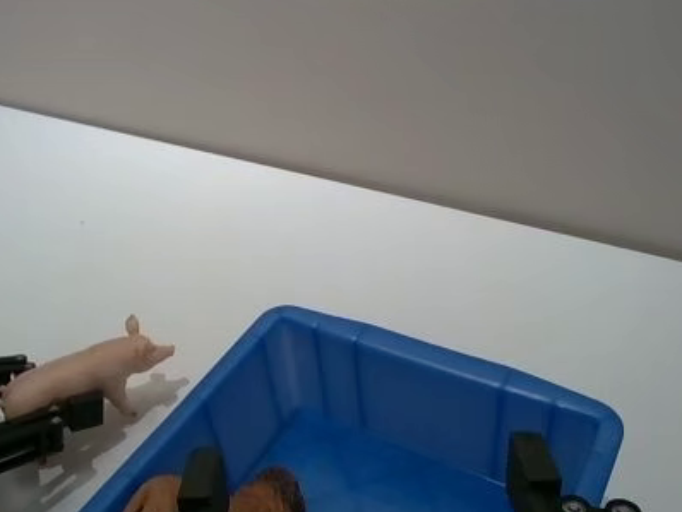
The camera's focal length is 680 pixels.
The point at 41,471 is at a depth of 36.7 centimeters.
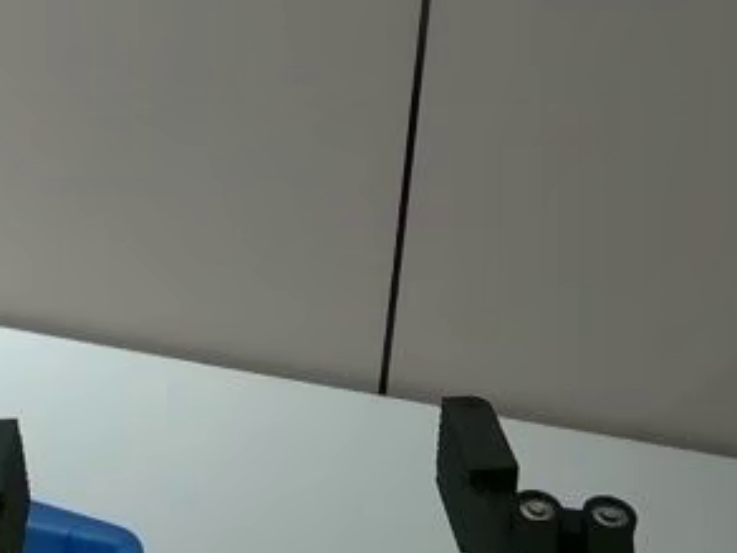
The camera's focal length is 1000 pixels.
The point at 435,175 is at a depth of 52.7 centimeters.
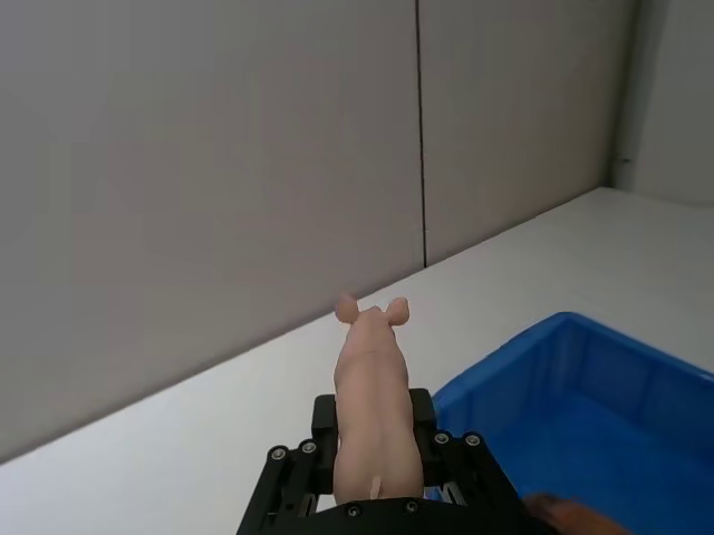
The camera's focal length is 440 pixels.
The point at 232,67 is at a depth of 36.0 centimeters.
